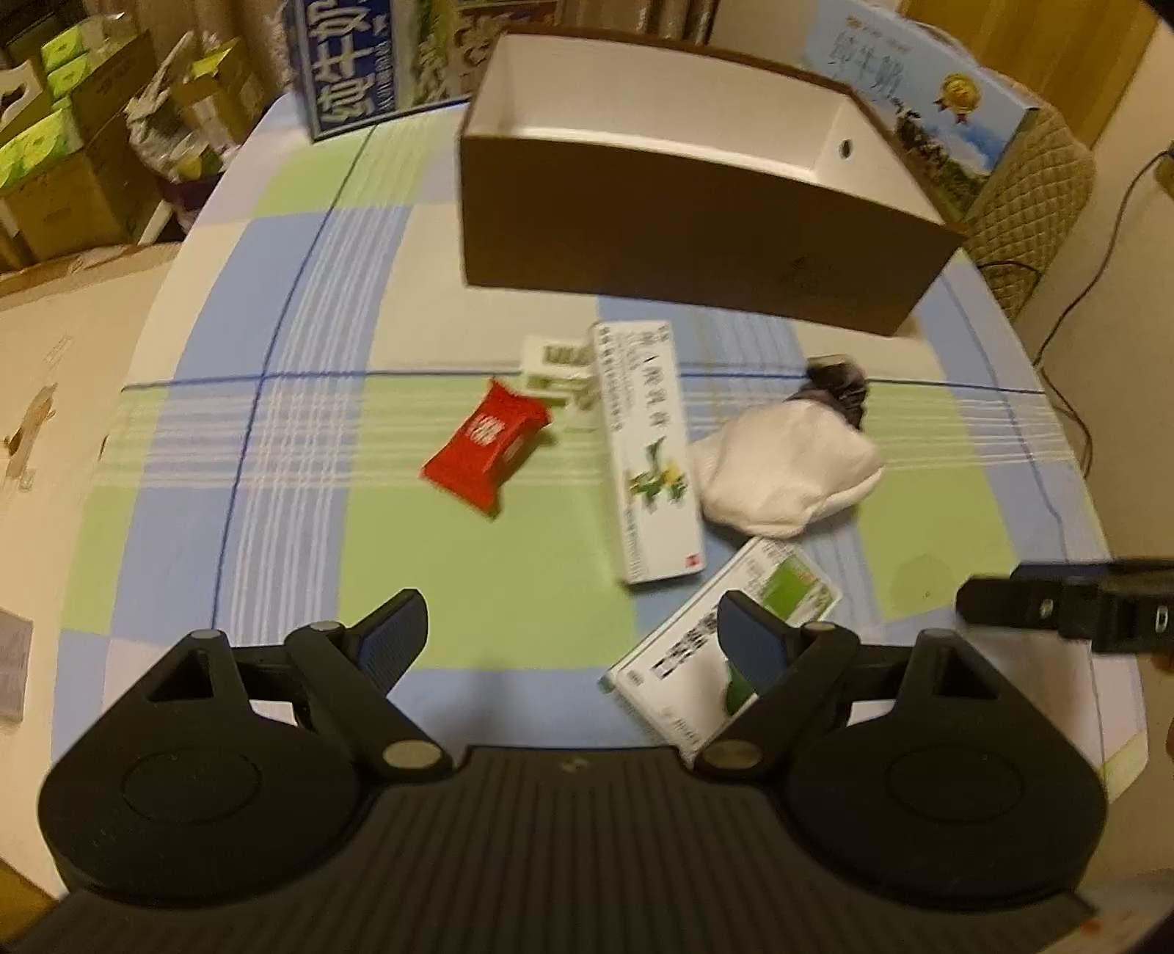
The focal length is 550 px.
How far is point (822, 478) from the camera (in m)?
0.252
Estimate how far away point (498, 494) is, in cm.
28.8
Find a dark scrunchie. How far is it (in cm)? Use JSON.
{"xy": [833, 382], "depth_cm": 30.9}
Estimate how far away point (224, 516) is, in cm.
25.9
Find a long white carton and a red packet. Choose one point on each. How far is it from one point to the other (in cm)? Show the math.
Long white carton: at (650, 452), depth ≈ 25.6 cm
Red packet: at (487, 444), depth ≈ 27.4 cm
Gap across the image ≈ 8.0 cm
Depth gap = 27.4 - 25.6 = 1.8 cm
Straight-line distance = √(gap across the image² + depth gap²) = √(8.0² + 1.8²) = 8.2 cm
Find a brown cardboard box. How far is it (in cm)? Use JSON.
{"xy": [690, 219], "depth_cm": 30.0}
